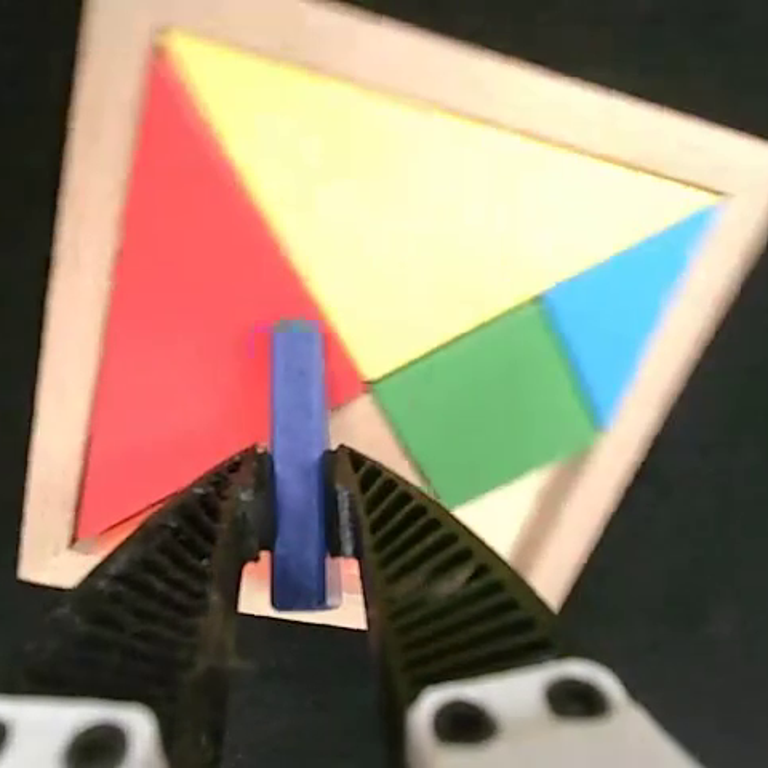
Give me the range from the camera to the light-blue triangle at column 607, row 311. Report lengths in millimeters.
Somewhere near 146 mm.
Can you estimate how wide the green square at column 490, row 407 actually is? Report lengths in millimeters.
38 mm
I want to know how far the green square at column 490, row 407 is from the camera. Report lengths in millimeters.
Close to 152 mm.
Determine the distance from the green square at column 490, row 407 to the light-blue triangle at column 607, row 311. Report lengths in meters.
Straight line: 0.030 m.
